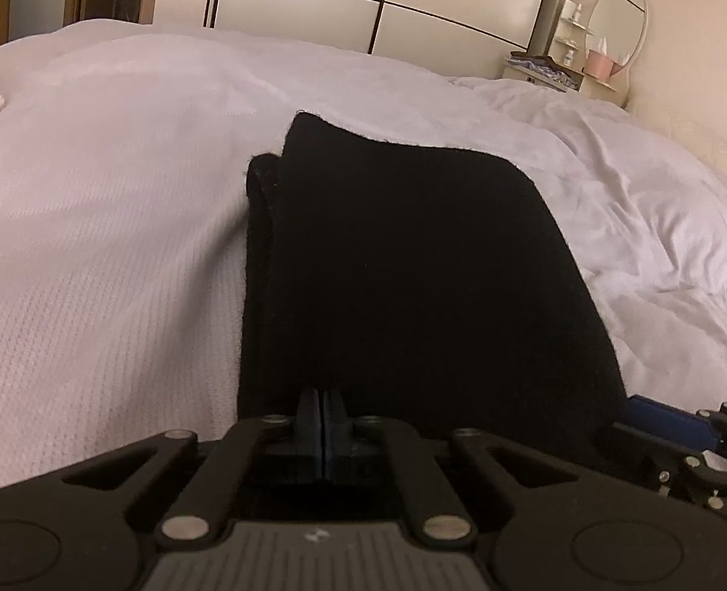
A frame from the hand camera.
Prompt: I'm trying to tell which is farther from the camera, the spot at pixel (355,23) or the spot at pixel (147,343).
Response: the spot at pixel (355,23)

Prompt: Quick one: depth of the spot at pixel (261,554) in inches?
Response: 2.1 inches

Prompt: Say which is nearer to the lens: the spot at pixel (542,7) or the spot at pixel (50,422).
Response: the spot at pixel (50,422)

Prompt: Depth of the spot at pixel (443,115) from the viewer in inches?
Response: 29.9 inches

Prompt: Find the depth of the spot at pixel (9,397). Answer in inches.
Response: 4.7 inches

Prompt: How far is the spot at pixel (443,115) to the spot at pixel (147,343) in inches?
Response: 28.8 inches

